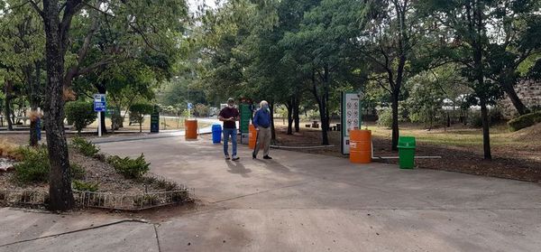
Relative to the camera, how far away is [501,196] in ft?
22.7

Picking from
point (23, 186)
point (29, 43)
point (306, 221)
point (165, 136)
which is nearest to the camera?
point (306, 221)

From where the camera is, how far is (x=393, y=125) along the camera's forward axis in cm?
1448

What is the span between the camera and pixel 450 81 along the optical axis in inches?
604

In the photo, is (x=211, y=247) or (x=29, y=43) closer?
(x=211, y=247)

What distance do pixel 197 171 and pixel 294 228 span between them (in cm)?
513

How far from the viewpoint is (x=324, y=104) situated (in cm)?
1839

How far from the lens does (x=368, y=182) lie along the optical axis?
8250 millimetres

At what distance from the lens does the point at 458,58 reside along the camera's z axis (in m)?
11.0

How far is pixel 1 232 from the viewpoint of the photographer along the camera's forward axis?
467 cm

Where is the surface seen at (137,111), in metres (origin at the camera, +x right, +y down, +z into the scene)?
(-9.67, -1.05, 30.39)

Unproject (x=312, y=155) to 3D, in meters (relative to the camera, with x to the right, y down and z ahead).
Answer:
(1.31, 0.93, 13.09)

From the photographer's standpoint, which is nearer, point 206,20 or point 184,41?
point 206,20

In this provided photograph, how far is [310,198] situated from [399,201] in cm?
140

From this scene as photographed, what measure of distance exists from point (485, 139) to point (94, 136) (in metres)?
19.7

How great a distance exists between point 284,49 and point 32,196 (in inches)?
442

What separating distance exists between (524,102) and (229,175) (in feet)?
95.2

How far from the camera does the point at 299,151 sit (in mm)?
14844

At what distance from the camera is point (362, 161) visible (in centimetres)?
1112

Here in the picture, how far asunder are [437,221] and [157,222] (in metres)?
3.58

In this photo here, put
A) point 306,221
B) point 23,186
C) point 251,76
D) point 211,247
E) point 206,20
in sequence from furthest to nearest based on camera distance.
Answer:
point 251,76
point 206,20
point 23,186
point 306,221
point 211,247

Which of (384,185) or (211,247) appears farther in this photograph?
(384,185)

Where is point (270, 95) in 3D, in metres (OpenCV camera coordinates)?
(-0.02, -1.40, 19.11)
